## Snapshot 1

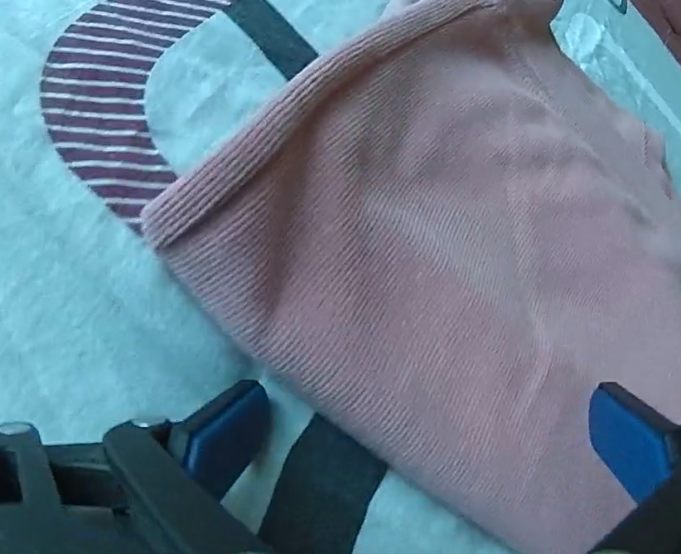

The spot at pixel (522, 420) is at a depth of 7.0 inches.
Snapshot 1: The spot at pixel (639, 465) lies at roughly 4.3 inches from the camera.
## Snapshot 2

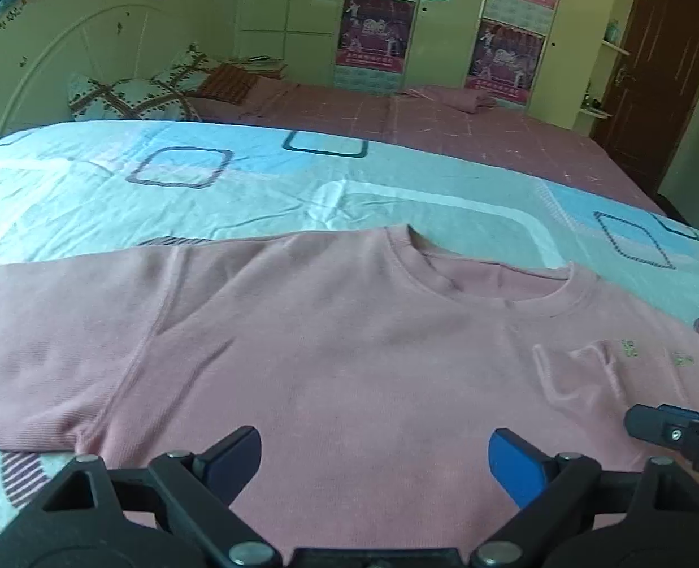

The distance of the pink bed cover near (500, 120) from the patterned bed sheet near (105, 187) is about 63.3 inches.
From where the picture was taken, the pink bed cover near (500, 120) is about 62.9 inches away.
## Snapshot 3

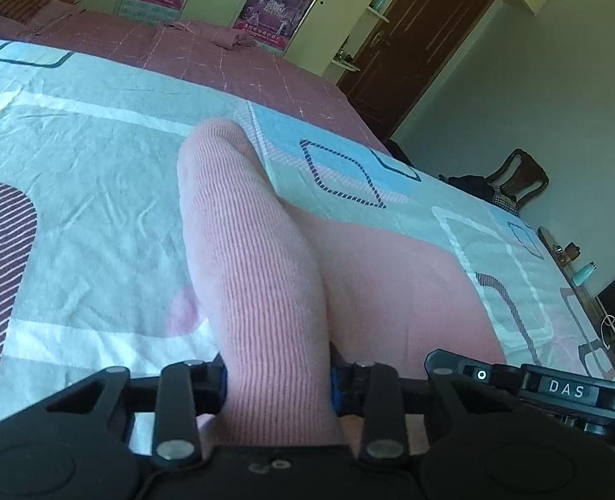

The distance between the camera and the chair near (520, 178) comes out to 85.8 inches.
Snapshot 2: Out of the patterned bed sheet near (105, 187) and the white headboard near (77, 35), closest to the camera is the patterned bed sheet.
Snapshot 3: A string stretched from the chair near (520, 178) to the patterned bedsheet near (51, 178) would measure 104.4 inches.
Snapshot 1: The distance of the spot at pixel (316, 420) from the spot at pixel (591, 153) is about 7.7 inches.
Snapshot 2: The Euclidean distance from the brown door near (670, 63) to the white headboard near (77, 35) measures 138.7 inches.
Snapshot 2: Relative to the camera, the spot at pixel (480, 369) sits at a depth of 9.8 inches.
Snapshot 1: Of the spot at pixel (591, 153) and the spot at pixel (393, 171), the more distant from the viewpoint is the spot at pixel (591, 153).
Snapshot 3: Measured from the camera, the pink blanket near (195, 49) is 46.6 inches away.
